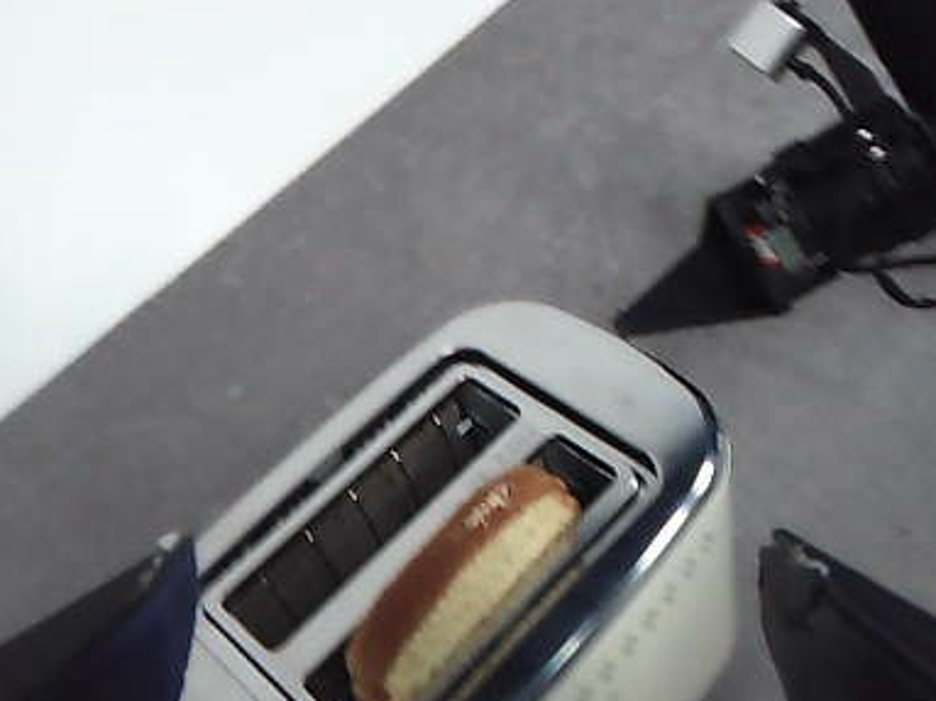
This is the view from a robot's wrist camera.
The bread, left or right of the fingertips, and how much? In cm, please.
left by 0.6
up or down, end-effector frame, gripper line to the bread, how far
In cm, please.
down by 13.8
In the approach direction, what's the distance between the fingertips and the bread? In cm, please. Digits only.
21.0
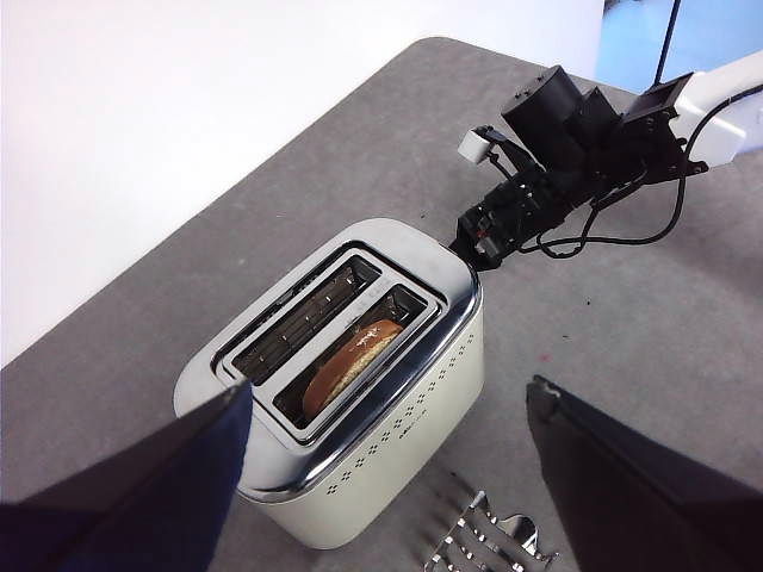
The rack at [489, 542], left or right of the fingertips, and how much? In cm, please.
right by 8.9
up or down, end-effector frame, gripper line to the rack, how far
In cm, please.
down by 31.4
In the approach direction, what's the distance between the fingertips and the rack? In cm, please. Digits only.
26.1
